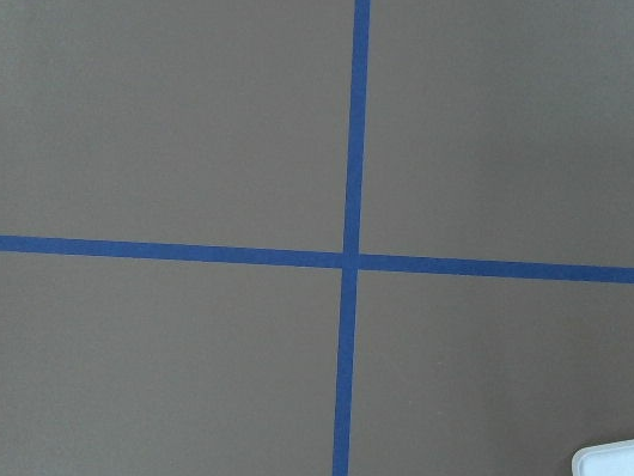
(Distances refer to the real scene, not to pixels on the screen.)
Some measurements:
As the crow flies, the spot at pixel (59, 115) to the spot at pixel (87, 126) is 0.8 inches.
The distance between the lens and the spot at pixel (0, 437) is 13.5 inches.
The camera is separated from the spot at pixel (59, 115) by 13.9 inches.
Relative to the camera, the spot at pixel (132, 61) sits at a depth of 14.0 inches.
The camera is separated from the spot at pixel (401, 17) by 14.2 inches.
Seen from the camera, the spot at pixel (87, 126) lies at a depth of 13.9 inches.
